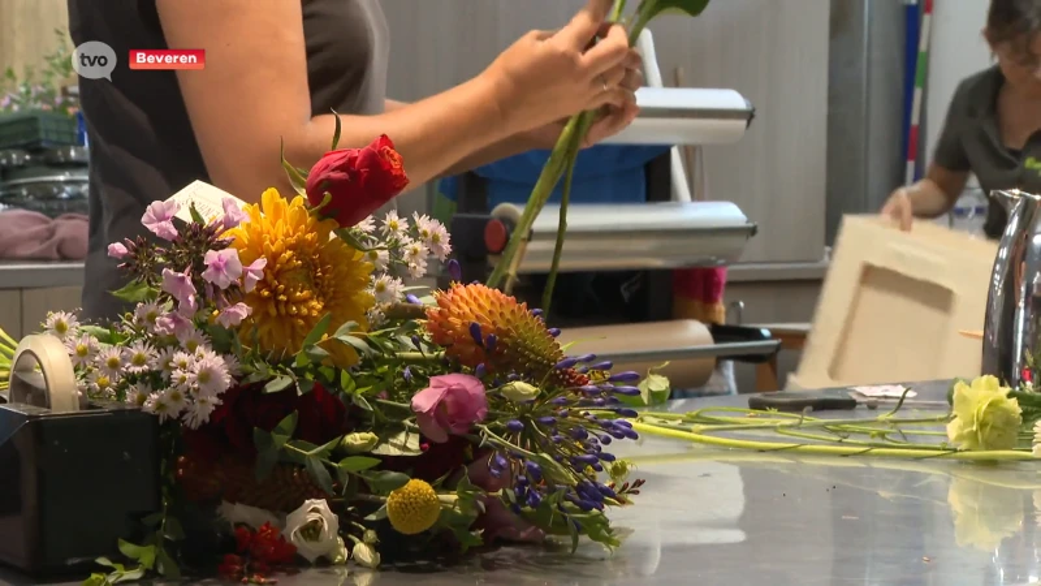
1. Which is closer to where the photo was taken from, the grey t-shirt at <980, 142> or the roll of tape?
A. the roll of tape B. the grey t-shirt
A
2. Could you work out the distance between the surface at <959, 149> and the plastic wrap dispenser at <626, 236>?
A. 0.57 m B. 0.86 m
B
3. How far is the metal wrapping machine from me, looking through this camera?
A. 3.60 m B. 6.75 m
A
4. Find out if the plastic wrap dispenser at <626, 236> is farther than 2 m from the camera
A. No B. Yes
B
5. how far away is the green flower stem at <564, 216> from the camera in this shot
A. 2.17 m B. 3.05 m
A
6. How far away from the viewer does the surface at <536, 52> sit?
A. 1.13 m B. 2.27 m C. 0.56 m
B
7. Is distance camera to the surface at <770, 87> smaller than 2 m?
A. No B. Yes
A
